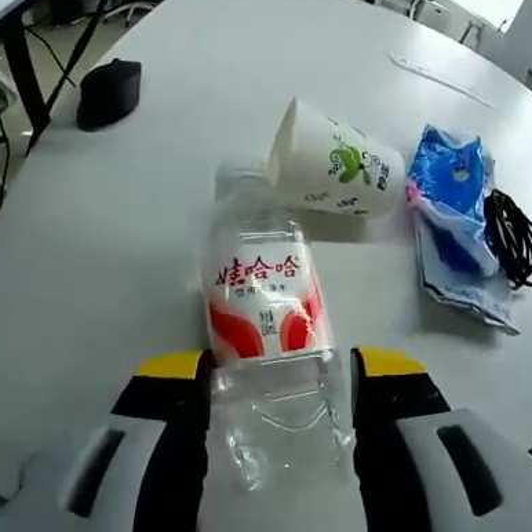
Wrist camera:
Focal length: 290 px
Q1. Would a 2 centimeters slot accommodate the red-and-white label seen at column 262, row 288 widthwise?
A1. no

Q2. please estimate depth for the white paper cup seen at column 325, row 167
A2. around 16.0 centimeters

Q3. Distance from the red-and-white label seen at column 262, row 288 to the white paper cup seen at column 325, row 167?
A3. around 8.2 centimeters

